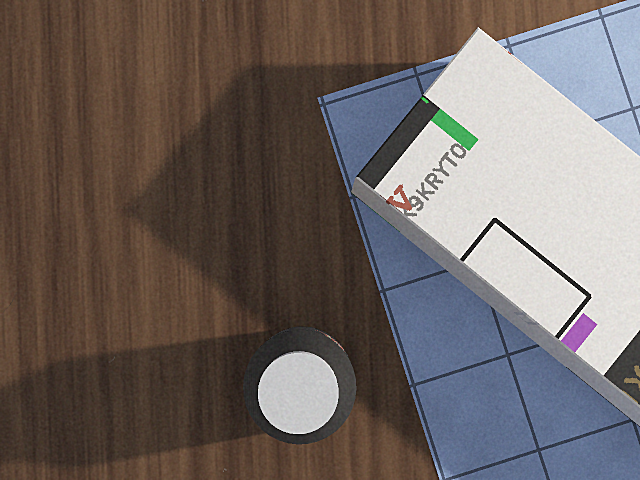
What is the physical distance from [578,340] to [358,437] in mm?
117

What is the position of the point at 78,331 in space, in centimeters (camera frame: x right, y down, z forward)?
(-11.0, 4.2, 49.5)

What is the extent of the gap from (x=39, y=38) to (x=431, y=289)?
215 millimetres

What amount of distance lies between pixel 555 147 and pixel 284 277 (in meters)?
0.138

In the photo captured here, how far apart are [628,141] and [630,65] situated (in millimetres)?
35

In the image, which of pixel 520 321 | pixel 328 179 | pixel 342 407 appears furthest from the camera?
pixel 328 179

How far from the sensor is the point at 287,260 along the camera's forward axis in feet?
1.629

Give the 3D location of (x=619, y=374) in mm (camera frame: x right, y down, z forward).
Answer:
(118, 53, 429)

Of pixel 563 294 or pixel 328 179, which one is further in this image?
pixel 328 179

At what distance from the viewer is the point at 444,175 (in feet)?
1.421

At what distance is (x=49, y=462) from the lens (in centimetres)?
49.2

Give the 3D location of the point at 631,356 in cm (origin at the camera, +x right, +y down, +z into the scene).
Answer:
(12.3, 4.6, 42.9)

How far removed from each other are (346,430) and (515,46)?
0.632 ft

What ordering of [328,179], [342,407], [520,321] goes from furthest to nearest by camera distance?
1. [328,179]
2. [520,321]
3. [342,407]

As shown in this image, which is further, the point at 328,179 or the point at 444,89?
the point at 328,179

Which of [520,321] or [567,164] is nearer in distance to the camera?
[567,164]

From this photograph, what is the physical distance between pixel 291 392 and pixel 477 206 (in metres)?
0.106

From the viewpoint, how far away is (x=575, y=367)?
0.466 metres

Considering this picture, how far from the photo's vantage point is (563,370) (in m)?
0.493

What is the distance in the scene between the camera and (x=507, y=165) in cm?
43.3

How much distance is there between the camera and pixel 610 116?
1.639ft

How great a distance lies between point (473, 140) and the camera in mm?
434

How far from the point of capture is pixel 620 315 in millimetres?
430
